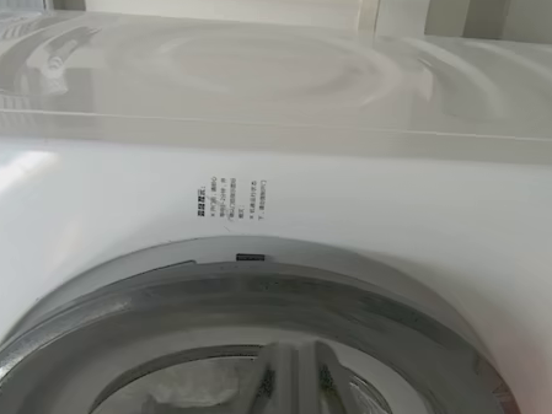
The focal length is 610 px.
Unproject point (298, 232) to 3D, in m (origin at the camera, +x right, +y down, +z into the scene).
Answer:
(0.015, 0.017, 0.390)

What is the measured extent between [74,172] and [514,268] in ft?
0.967

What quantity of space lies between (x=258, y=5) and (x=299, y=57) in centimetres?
54.8

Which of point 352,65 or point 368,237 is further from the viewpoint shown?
point 352,65

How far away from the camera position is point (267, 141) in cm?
38.8

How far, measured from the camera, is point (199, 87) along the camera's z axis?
470 mm

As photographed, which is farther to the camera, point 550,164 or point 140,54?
point 140,54

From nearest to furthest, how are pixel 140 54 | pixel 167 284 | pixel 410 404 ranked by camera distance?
pixel 167 284, pixel 410 404, pixel 140 54

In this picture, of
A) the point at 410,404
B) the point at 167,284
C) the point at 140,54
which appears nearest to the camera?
the point at 167,284

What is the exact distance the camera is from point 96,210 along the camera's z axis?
38.4 centimetres

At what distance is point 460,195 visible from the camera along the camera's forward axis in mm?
380

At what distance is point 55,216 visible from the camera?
0.388m

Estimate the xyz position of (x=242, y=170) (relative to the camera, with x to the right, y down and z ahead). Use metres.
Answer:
(-0.020, -0.022, 0.374)

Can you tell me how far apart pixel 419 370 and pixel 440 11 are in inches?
31.61

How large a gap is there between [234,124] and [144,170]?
7.2 centimetres

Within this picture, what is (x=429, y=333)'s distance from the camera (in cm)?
38.5

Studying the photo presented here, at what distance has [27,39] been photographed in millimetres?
574

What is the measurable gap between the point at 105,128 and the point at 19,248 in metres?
0.099

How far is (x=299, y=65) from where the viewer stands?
21.30 inches

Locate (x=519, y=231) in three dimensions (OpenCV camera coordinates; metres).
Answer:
(0.159, 0.016, 0.393)

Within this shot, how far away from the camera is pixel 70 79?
1.564 feet

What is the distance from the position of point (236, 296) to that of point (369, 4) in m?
0.811

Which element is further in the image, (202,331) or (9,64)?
(9,64)
